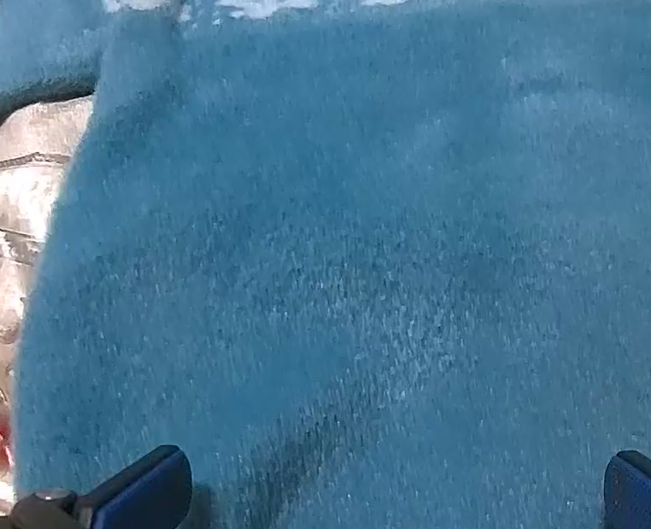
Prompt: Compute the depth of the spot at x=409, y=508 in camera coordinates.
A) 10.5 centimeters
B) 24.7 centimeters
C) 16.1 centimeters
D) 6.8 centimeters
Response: C

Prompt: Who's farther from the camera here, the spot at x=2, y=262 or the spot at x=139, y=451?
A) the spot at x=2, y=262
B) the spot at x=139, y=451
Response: A

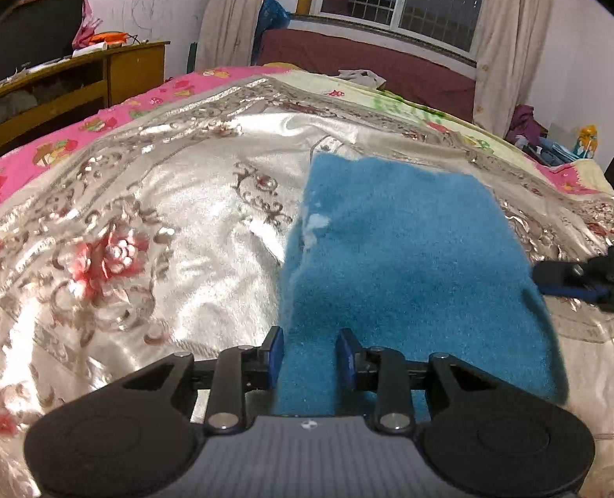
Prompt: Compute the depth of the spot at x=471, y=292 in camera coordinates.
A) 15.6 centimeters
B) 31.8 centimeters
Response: A

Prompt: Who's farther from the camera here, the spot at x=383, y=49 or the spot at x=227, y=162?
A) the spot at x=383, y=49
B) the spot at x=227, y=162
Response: A

